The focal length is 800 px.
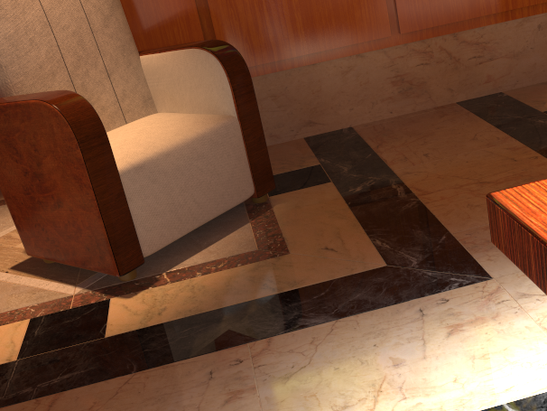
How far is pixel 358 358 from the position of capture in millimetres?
1839

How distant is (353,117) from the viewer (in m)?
3.63

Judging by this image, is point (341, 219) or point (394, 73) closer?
point (341, 219)

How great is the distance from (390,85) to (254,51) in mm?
642

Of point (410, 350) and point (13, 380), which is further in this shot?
point (13, 380)

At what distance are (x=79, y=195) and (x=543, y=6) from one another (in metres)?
2.30

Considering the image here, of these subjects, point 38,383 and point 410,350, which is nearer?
point 410,350

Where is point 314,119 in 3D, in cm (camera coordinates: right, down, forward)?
(19, -39, 361)

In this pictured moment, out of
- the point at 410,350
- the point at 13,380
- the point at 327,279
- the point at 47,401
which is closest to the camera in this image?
the point at 410,350

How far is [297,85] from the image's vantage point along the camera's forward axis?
3.55 metres

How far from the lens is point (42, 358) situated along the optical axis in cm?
218

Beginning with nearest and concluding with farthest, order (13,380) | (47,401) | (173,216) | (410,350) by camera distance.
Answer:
(410,350) → (47,401) → (13,380) → (173,216)

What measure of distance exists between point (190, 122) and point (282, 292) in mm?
771

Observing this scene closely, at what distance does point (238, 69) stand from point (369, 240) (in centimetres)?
78

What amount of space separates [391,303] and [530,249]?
1002 millimetres

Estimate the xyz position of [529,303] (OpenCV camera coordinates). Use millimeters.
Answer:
(620, 236, 1897)

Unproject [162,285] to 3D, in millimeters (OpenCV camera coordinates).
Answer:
(-332, 242, 2446)

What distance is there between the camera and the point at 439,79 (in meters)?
3.62

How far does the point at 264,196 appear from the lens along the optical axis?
9.57 feet

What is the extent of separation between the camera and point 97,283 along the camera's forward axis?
2.57m

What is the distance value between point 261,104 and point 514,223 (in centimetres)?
253

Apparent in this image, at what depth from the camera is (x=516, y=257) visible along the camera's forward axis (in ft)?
3.70

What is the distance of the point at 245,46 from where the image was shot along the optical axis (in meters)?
3.43
